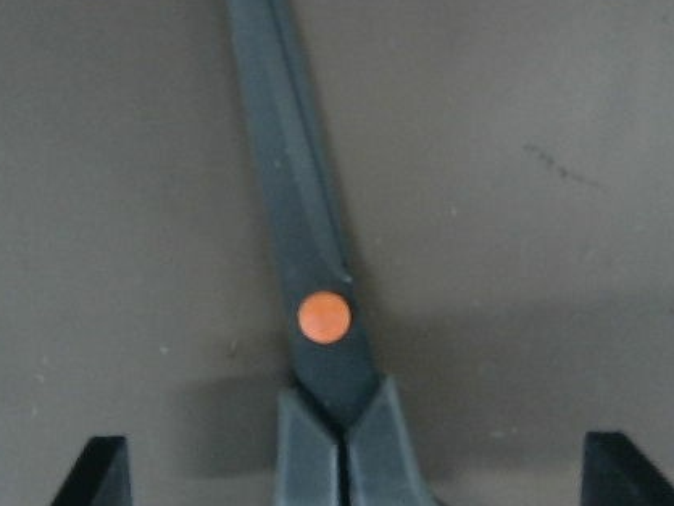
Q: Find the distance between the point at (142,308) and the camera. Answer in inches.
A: about 5.9 inches
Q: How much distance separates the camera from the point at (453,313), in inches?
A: about 6.1 inches
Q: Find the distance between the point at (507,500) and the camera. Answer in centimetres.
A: about 16.2 centimetres
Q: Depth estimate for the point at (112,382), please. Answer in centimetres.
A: about 15.3 centimetres
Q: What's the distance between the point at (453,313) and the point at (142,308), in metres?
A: about 0.064 metres
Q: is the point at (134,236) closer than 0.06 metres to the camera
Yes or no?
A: no
